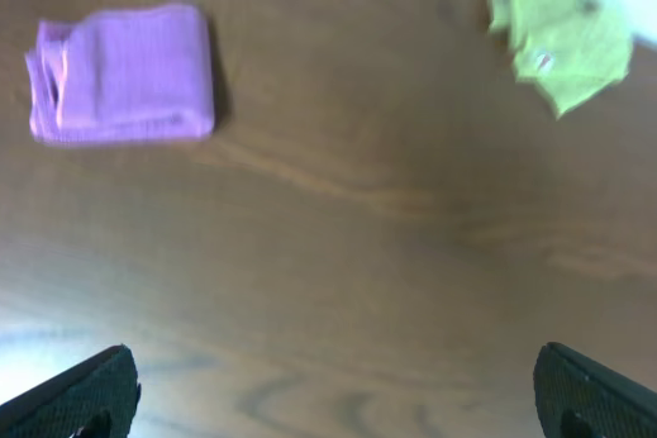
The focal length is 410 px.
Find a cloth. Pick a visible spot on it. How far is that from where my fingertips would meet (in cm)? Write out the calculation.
Where the fingertips would meet: at (328, 376), depth ≈ 9.5 cm
Cloth: at (120, 65), depth ≈ 35.5 cm
Forward = object depth − fingertip depth = 35.5 − 9.5 = 26.0 cm
Right of the fingertips ≈ -18.1 cm
Down from the fingertips ≈ -17.4 cm
Distance = √(forward² + right² + down²) = √(26.0² + (-18.1)² + (-17.4)²) = 36.1 cm
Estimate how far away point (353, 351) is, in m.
0.407
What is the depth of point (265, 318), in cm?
39.2
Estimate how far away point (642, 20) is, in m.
0.546
